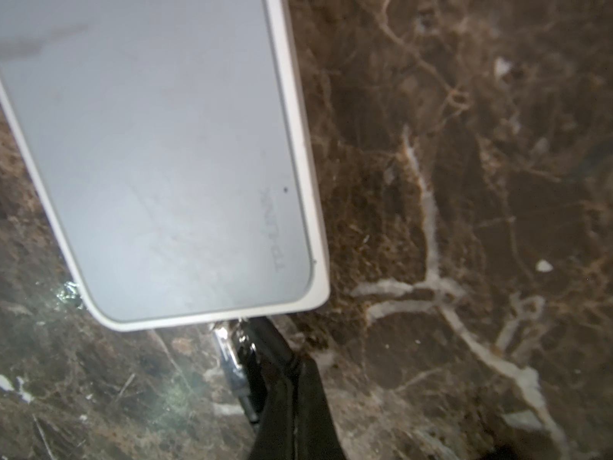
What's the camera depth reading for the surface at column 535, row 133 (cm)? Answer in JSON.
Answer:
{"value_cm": 7.1}
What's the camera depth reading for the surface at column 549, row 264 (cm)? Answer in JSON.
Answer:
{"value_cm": 8.0}
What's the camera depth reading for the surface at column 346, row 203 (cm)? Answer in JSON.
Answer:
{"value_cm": 8.0}
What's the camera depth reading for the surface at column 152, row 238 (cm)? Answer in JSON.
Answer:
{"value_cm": 6.8}
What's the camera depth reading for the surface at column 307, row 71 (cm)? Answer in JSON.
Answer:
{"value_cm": 7.1}
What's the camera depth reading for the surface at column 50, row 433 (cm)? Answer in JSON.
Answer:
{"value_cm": 12.0}
